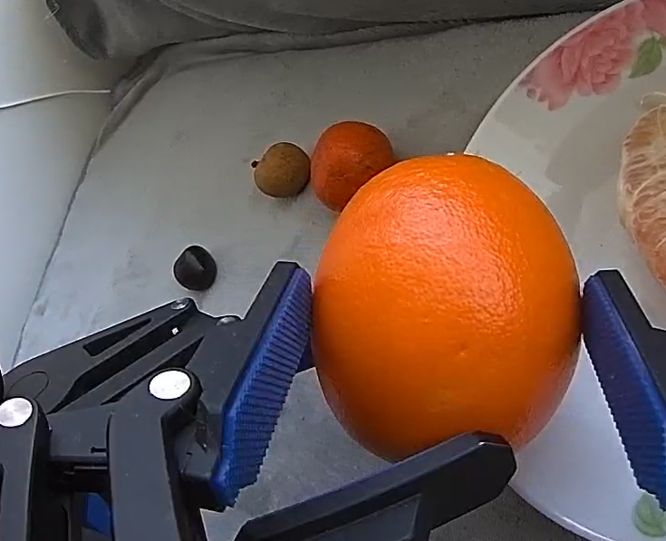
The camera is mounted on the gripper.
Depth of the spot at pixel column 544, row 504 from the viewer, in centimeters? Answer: 13.1 centimetres
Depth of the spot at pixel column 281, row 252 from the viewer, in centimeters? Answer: 28.3 centimetres
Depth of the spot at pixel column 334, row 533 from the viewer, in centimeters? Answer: 9.5 centimetres
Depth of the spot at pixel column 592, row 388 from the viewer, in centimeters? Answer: 15.1 centimetres
